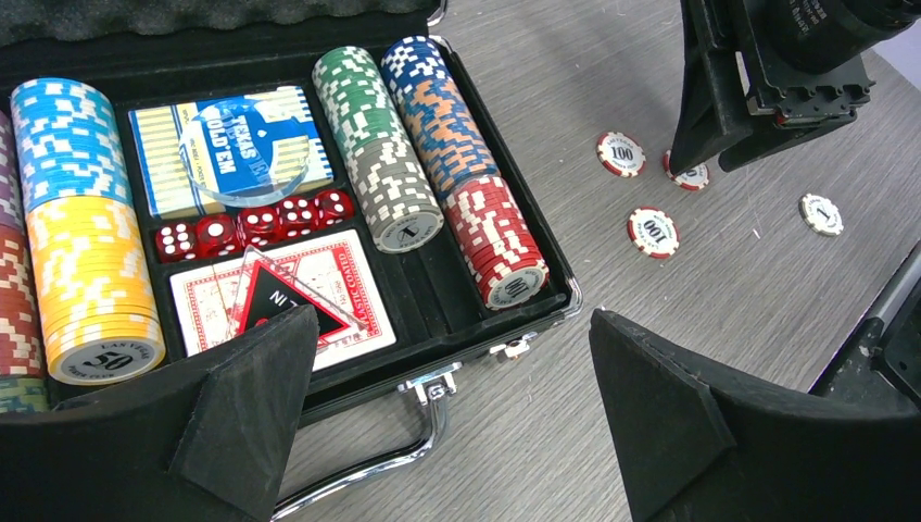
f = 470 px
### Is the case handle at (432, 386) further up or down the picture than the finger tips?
down

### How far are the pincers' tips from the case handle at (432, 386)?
8.4 cm

